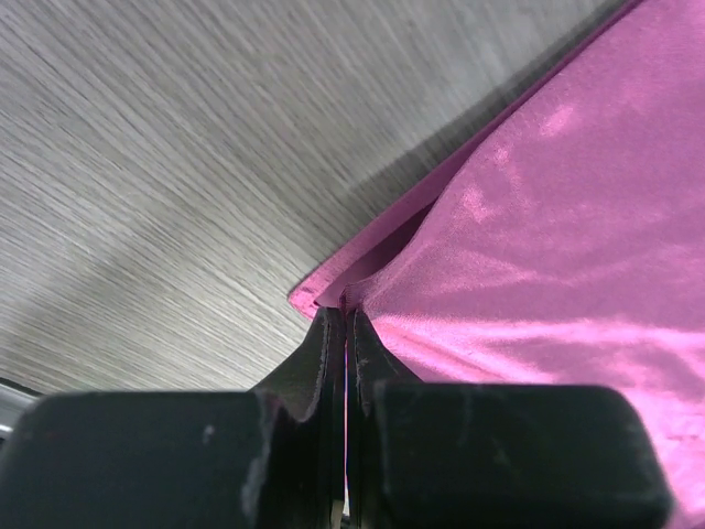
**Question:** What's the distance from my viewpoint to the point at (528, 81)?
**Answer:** ~120 mm

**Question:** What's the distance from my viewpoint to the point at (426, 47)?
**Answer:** ~113 mm

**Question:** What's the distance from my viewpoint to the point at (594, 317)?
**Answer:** ~185 mm

